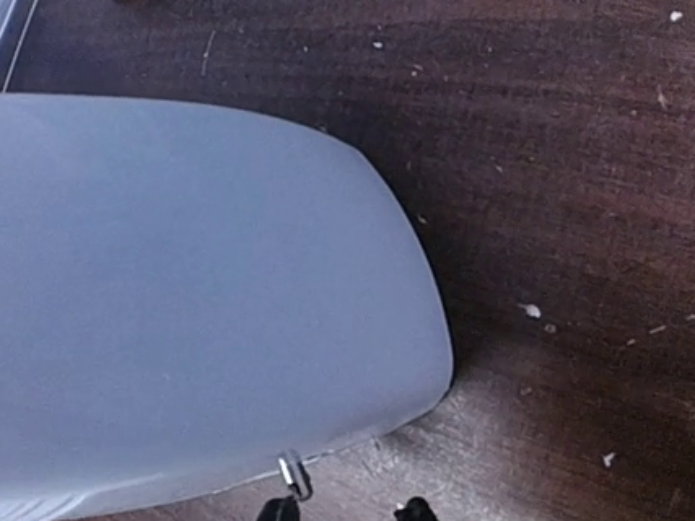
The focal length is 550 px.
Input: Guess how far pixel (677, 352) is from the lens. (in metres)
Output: 0.121 m
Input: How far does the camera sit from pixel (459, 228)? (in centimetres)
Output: 15.0 cm
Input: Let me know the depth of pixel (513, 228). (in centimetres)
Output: 14.3 cm
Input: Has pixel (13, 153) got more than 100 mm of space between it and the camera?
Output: No
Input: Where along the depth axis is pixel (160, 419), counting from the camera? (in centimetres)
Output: 7.7 cm
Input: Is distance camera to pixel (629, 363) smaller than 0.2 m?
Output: Yes
